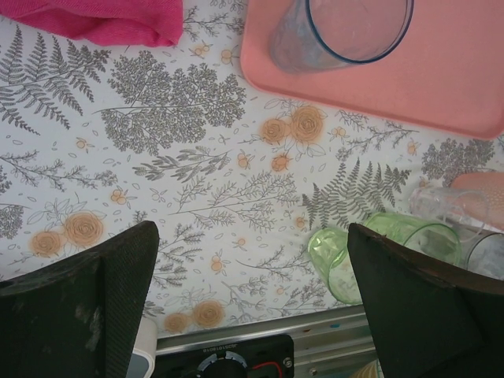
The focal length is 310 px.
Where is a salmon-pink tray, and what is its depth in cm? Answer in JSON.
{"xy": [439, 82], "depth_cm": 39.5}
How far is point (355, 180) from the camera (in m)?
0.400
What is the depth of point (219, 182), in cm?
36.2
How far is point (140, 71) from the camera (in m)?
0.322
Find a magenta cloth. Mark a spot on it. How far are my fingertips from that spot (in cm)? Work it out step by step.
Where the fingertips would meet: pixel (251, 228), depth ~ 14.9 cm
Magenta cloth: pixel (150, 23), depth ~ 29.4 cm
Ahead = object depth - fingertip depth = 29.4 - 14.9 = 14.5 cm
Right of the fingertips ~ -9.6 cm
Down from the fingertips ~ -17.9 cm
Total distance = sqrt(ahead**2 + right**2 + down**2) = sqrt(14.5**2 + (-9.6)**2 + (-17.9)**2) = 25.0 cm
